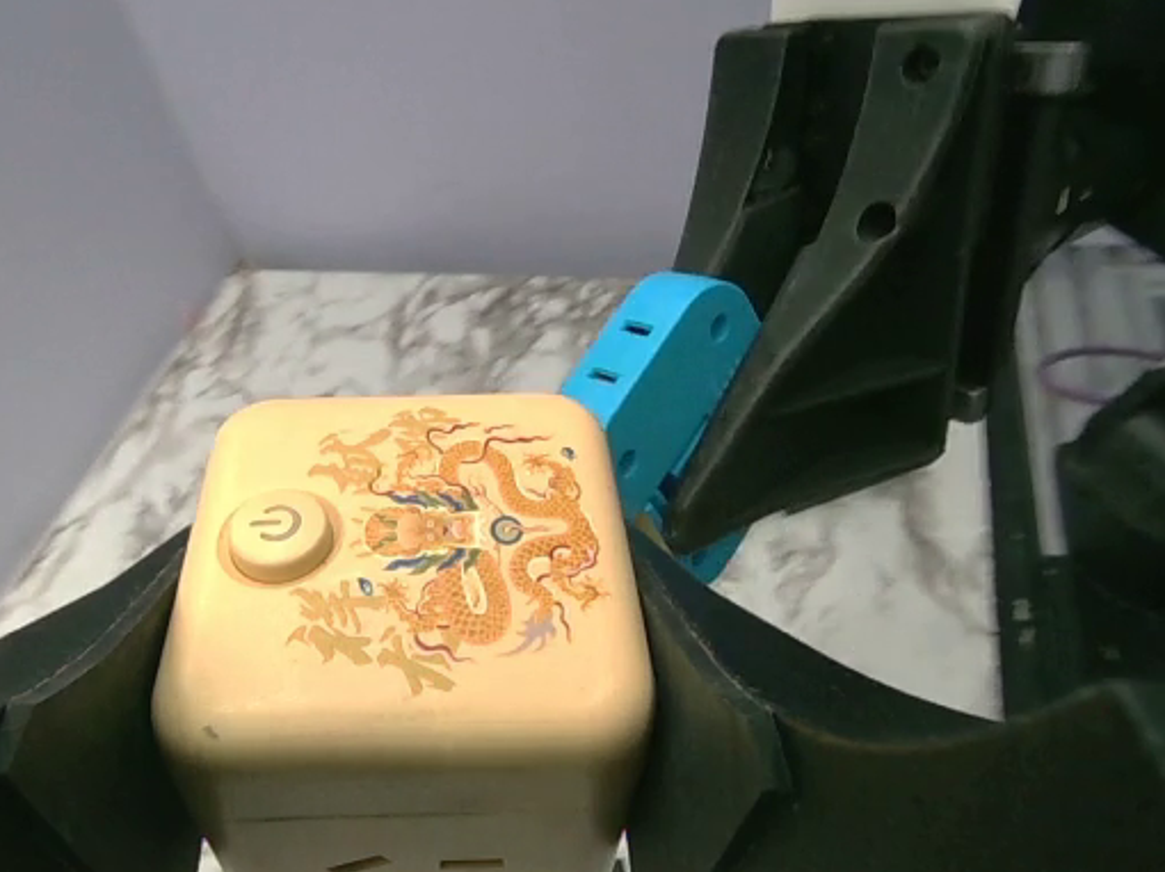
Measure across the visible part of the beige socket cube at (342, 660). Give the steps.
Physical size ≈ 5.4 cm
Opposite edges: (162, 663), (646, 656)
Size in the image = √((646 - 162)² + (663 - 656)²) = 484 px
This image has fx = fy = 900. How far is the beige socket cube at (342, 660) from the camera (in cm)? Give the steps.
Distance from the camera = focal length · physical size / size in the image = 900 · 5.4 / 484 = 10.0 cm
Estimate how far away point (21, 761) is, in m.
0.07
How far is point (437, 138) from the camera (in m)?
0.81
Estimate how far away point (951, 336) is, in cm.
20.7
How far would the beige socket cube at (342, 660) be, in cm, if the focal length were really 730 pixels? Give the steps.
Distance from the camera = focal length · physical size / size in the image = 730 · 5.4 / 484 = 8.1 cm
